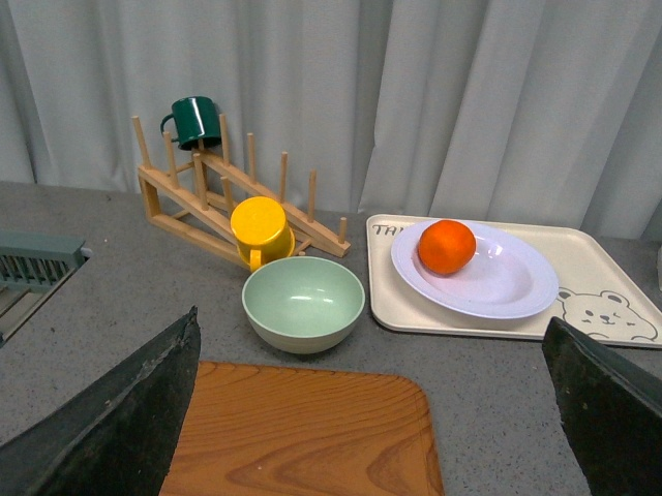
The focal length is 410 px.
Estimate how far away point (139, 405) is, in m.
0.072
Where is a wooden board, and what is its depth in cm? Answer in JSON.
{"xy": [311, 428], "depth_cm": 37.5}
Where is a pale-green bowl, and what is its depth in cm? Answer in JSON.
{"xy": [302, 302], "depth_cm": 52.1}
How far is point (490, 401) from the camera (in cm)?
42.0
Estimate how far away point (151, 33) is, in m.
0.618
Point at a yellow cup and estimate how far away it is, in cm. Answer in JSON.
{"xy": [261, 230], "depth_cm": 49.6}
